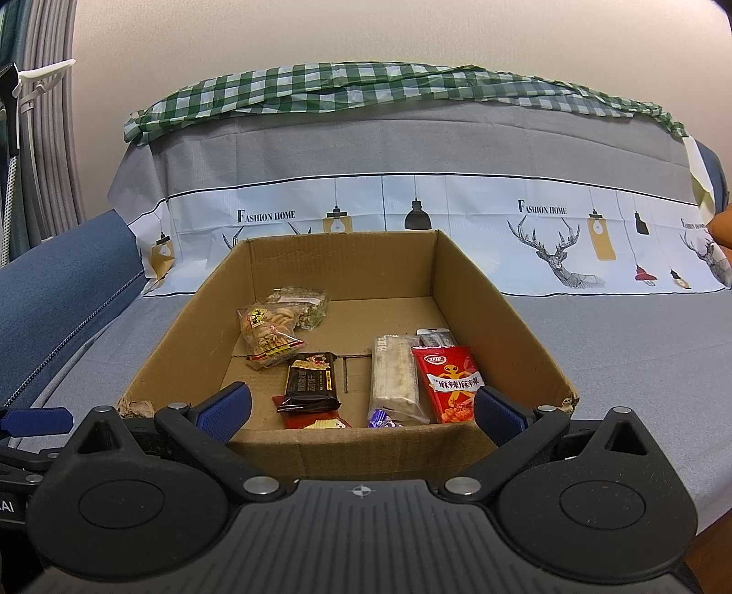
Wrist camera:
nearest pick (the dark brown packet at [311, 382], the green checked cloth at [366, 87]):
The dark brown packet.
the spot at [332, 45] vs the white bar at [395, 375] closest:
The white bar at [395, 375].
distance camera to the red spicy-snack packet at [451, 379]:
0.300m.
closer to viewer the open cardboard box at [503, 315] vs the spot at [113, 340]:
The open cardboard box at [503, 315].
camera range to the spot at [228, 181]:
0.672m.
depth of the spot at [551, 416]:
0.079m.
